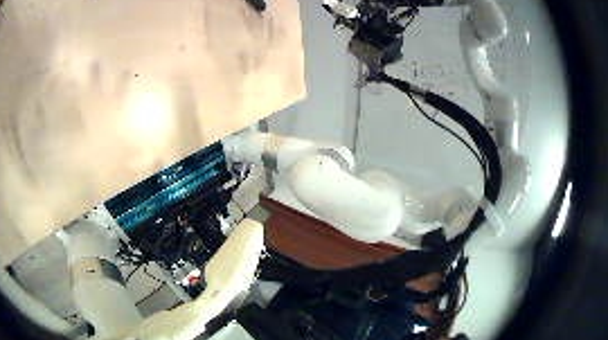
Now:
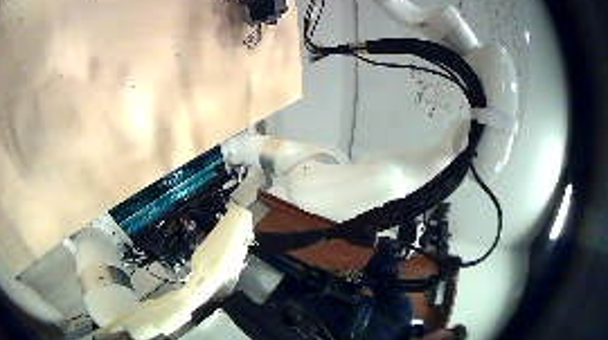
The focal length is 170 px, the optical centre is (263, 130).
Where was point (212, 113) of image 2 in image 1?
[214, 109]
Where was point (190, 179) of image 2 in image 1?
[189, 176]
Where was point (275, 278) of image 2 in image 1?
[277, 283]
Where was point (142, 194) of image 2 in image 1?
[139, 189]
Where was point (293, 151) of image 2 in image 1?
[296, 148]
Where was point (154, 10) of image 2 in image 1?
[159, 3]
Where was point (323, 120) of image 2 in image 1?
[326, 124]
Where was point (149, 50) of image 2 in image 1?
[153, 42]
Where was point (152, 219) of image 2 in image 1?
[149, 216]
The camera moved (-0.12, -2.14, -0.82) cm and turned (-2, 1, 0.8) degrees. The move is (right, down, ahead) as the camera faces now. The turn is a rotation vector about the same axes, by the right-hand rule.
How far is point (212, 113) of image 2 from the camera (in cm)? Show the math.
Same point in image 1: (214, 109)
Lens distortion: small
Corrected for the turn = (214, 109) rotated by (2, -1, -0.8) degrees = (210, 104)
Parallax in y = 104 − 113 = -9 px, too small to triangulate
Estimated depth ≈ 38.3 cm
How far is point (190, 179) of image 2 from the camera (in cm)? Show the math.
Same point in image 1: (189, 176)
Lens distortion: small
Corrected for the turn = (189, 176) rotated by (2, -1, -0.8) degrees = (187, 171)
Parallax in y = 171 − 179 = -8 px, too small to triangulate
Estimated depth ≈ 41.3 cm
